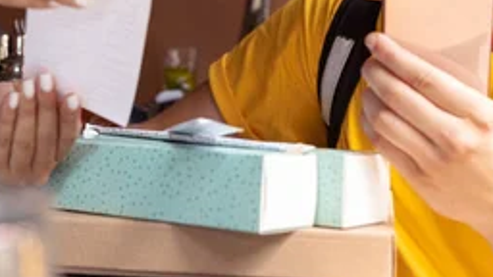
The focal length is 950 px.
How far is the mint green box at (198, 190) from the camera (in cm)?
86.9
